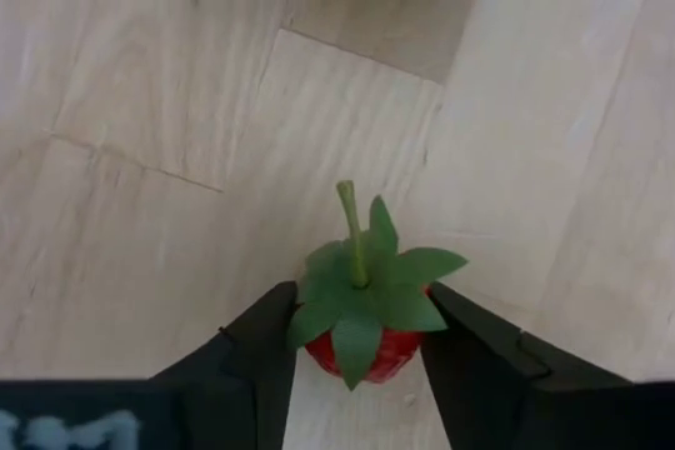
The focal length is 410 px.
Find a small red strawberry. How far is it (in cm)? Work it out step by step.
Position in the image: (365, 313)
Opposite edges: (305, 266), (445, 323)
Apparent span = sqrt((445 - 305)^2 + (323 - 266)^2) = 151 px
Physical span: about 3.4 cm
Depth = focal length * physical span / apparent span = 410 * 3.4 / 151 = 9.2 cm
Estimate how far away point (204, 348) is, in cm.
6.7
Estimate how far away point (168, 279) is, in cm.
10.7
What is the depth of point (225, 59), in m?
0.105
